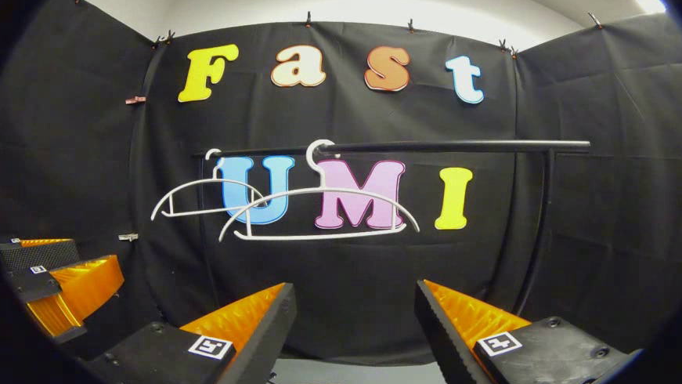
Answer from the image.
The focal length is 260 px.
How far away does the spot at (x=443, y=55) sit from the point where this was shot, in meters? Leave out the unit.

0.960

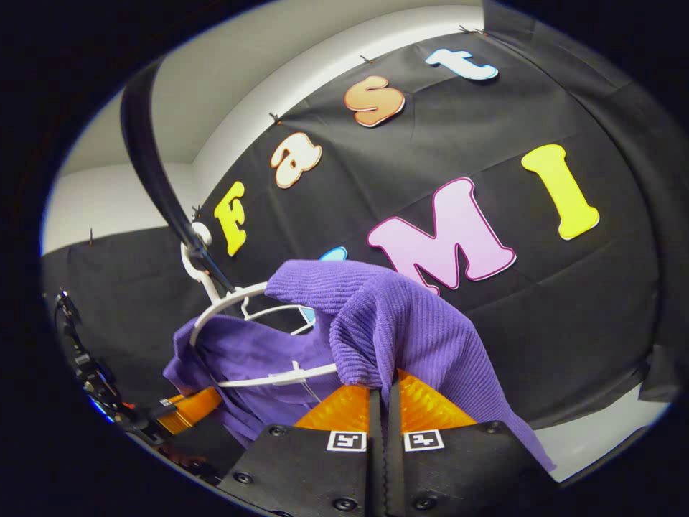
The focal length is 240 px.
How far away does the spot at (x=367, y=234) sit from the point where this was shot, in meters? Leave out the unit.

0.661

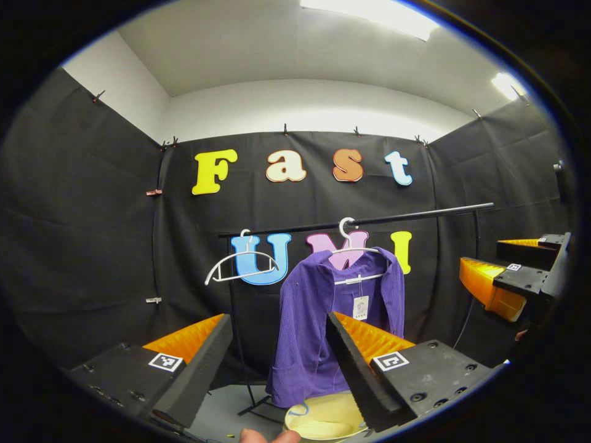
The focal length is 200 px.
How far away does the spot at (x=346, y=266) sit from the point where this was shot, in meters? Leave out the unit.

1.031

